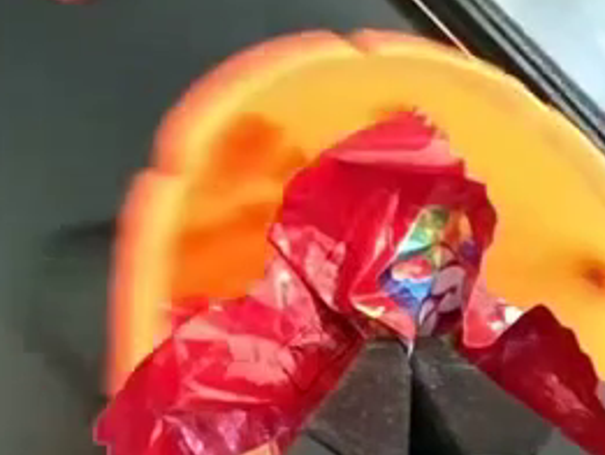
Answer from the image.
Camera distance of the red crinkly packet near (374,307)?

10.6 cm.

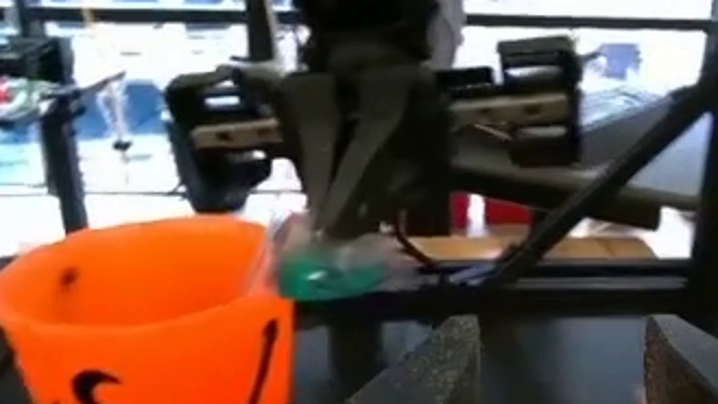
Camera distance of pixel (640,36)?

324.6 cm.

